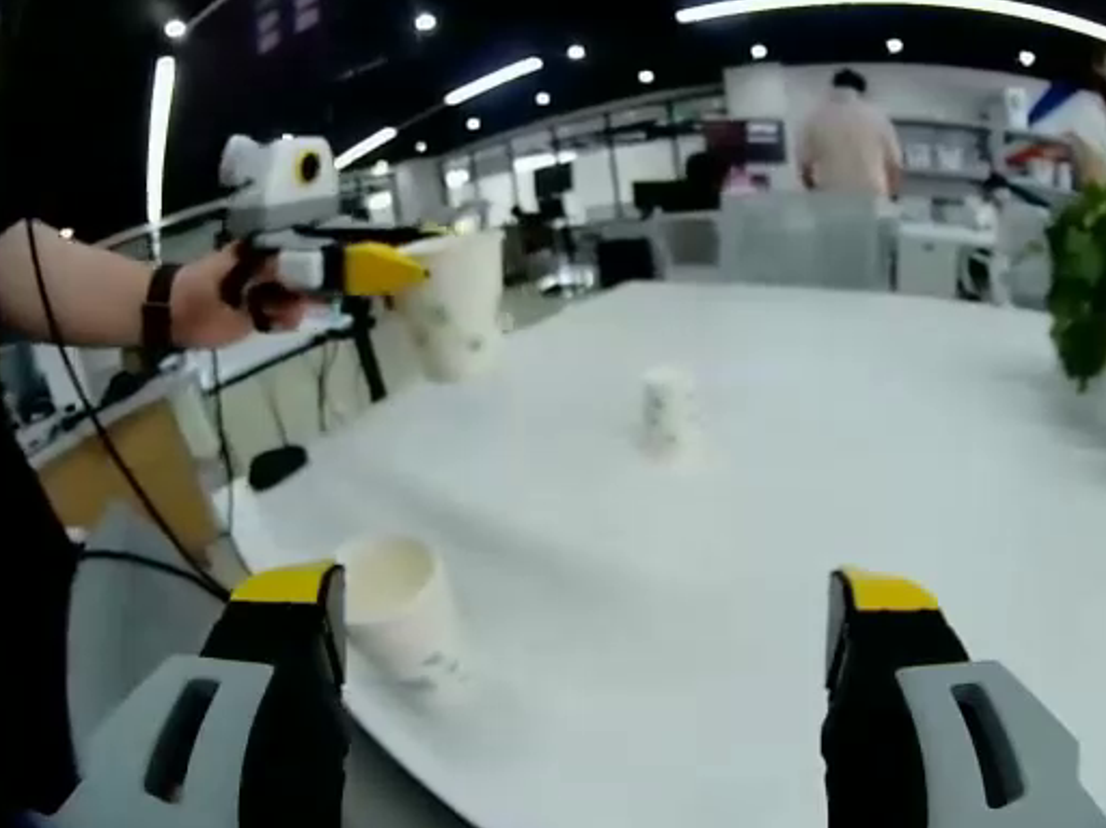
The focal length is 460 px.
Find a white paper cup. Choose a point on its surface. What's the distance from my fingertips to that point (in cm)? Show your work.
Where the fingertips would meet: at (617, 558), depth ≈ 12.8 cm
White paper cup: at (451, 311), depth ≈ 24.5 cm
Ahead = object depth - fingertip depth = 24.5 - 12.8 = 11.7 cm
Right of the fingertips ≈ -8.2 cm
Down from the fingertips ≈ -8.8 cm
Total distance = √(ahead² + right² + down²) = √(11.7² + (-8.2)² + (-8.8)²) = 16.8 cm
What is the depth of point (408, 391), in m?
0.75
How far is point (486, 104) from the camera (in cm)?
509.9
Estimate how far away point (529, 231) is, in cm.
530.6
